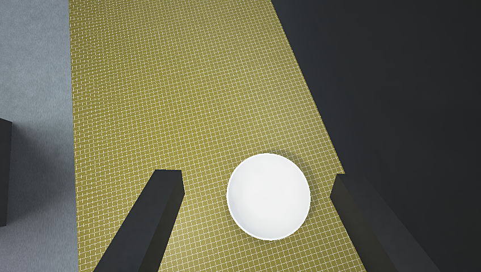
Which direction, up or down in its own view, must the hand go to point right at the bowl at [268, 196]?
A) down
B) up
Answer: A
Right or left: which way to slide the gripper toward the bowl at [268, 196]?
A) left
B) right
Answer: B
Estimate how much forward motion is left before the fingertips come level with the bowl at [268, 196].
A) 1.4 inches
B) 2.5 inches
C) 4.5 inches
D) 8.1 inches
Answer: D
